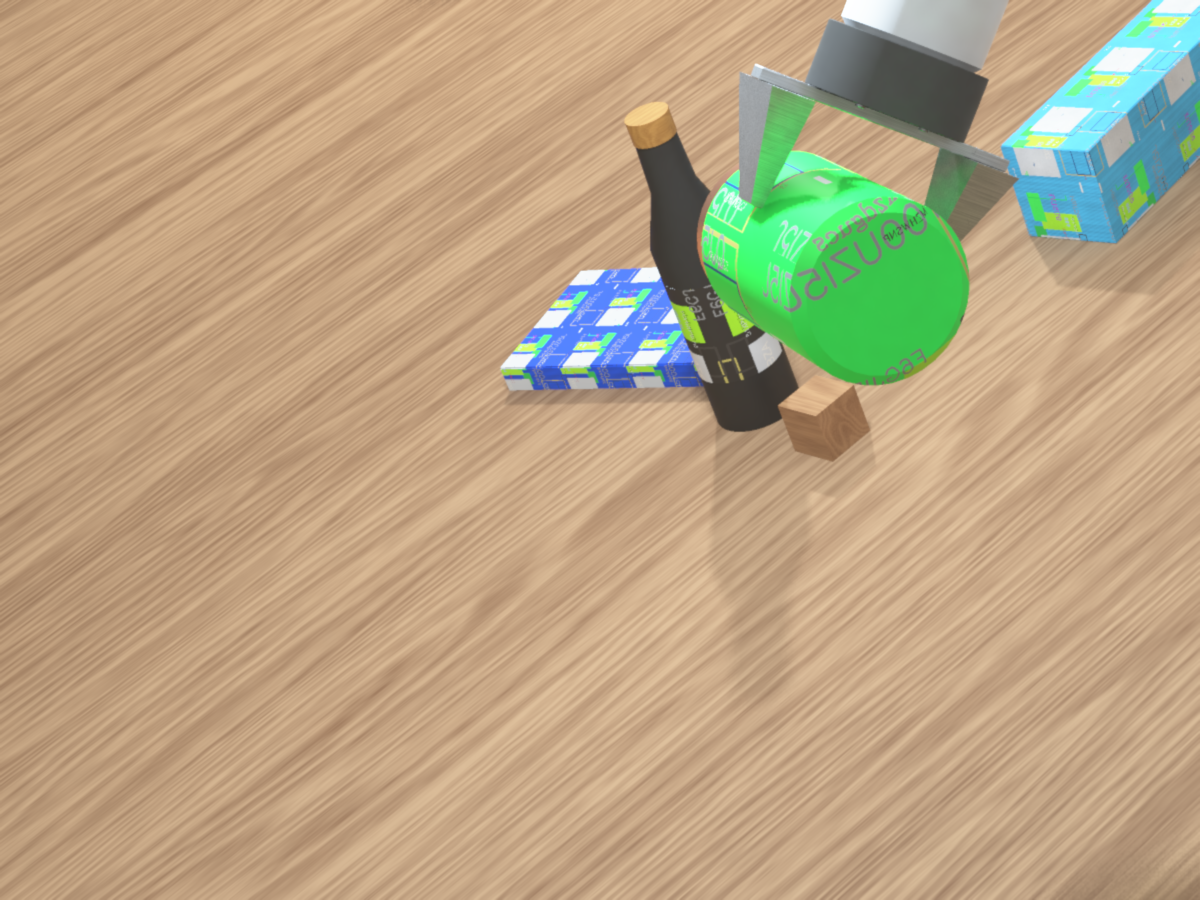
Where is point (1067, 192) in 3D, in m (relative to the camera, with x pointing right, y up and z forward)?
(0.320, 0.176, 2.125)

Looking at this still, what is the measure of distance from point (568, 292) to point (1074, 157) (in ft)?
1.34

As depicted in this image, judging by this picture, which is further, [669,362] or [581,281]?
[581,281]

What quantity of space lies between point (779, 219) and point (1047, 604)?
1.539 ft

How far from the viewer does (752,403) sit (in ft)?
6.81

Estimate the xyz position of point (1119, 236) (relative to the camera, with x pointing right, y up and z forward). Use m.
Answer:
(0.356, 0.146, 2.126)

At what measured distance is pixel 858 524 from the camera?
1.95 m

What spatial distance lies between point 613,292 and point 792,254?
0.90 meters

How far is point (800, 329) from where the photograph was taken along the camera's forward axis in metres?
1.39

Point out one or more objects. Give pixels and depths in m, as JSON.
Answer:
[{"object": "bottle", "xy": [710, 329], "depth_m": 2.047}]

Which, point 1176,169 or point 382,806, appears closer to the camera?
point 382,806

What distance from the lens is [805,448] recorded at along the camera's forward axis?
2.03 m

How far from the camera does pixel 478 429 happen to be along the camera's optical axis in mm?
2222

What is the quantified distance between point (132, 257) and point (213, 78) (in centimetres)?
35.4

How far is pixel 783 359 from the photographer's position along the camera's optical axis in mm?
2081

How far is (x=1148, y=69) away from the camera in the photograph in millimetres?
2157

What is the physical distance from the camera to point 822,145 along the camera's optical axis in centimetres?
241.1

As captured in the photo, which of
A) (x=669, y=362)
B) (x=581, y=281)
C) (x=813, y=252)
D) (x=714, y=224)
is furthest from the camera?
(x=581, y=281)
